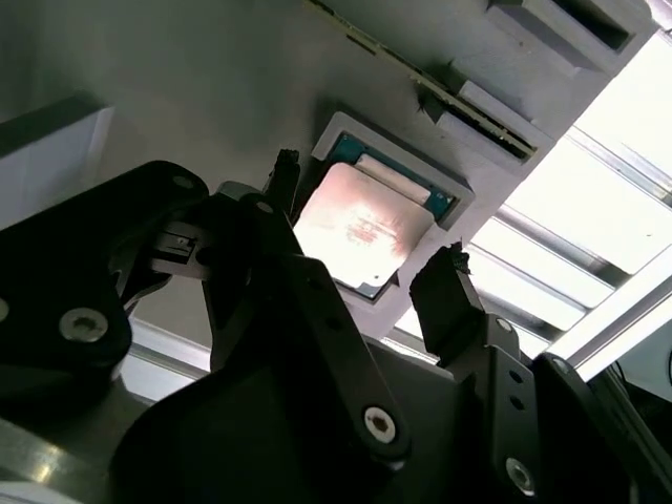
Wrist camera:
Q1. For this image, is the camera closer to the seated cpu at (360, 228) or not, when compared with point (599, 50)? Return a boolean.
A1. false

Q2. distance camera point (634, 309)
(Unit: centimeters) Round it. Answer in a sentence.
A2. Looking through the camera, point (634, 309) is about 20 centimeters away.

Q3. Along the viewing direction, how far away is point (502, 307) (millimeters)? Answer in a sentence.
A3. Point (502, 307) appears at a camera distance of 200 millimeters.

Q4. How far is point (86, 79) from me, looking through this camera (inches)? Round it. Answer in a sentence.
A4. Seen from the camera, point (86, 79) lies at a depth of 6 inches.

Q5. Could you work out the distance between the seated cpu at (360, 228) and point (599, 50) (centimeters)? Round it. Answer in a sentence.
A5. Point (599, 50) lies at a distance from the seated cpu at (360, 228) of about 9 centimeters.

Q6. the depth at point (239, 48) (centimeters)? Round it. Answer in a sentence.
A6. Point (239, 48) sits 13 centimeters from the camera.

